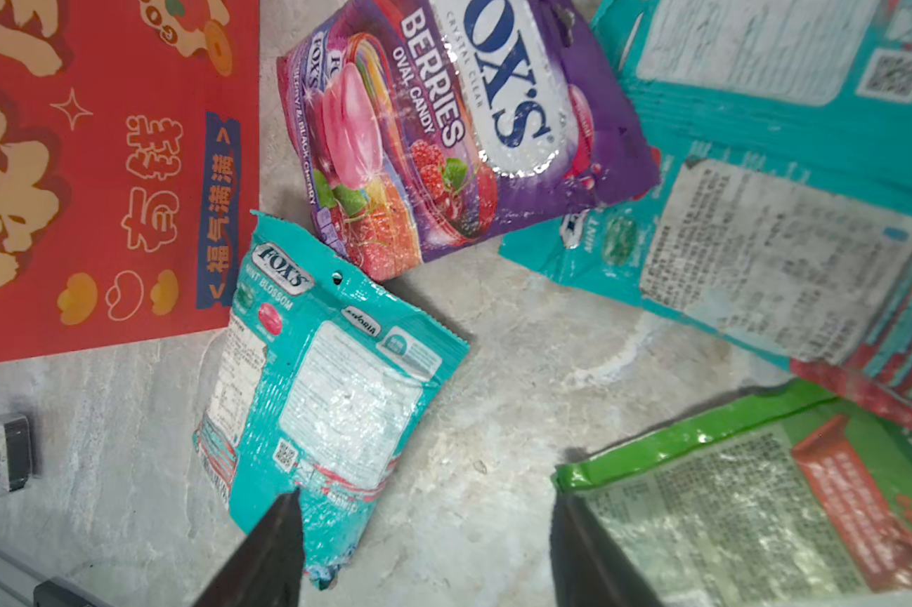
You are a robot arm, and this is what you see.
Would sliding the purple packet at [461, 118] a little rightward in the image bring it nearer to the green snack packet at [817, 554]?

yes

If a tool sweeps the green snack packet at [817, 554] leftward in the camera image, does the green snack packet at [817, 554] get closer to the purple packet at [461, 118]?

yes

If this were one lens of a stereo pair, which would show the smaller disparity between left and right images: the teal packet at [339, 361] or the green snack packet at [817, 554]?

the teal packet

